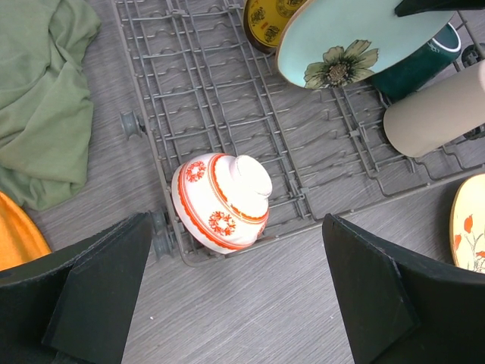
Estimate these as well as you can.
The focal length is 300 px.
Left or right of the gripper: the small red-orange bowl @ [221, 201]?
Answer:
left
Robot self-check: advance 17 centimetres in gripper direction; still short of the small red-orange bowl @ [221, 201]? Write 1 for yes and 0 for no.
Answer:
0
